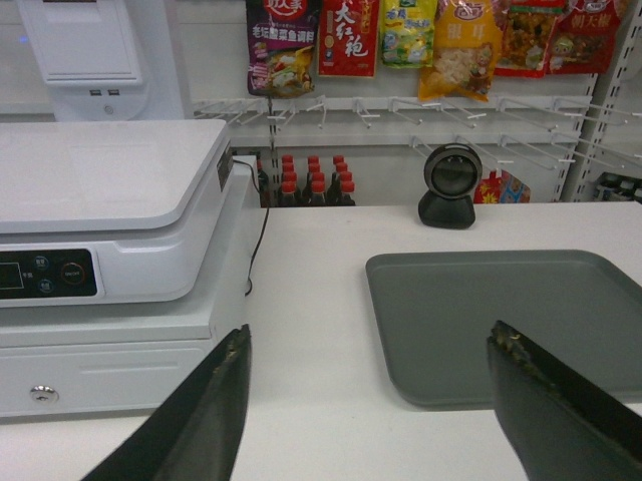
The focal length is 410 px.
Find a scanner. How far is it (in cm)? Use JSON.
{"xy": [450, 184], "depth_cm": 66.1}
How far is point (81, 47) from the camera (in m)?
0.501
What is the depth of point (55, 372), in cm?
31.8
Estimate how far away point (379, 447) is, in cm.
33.6
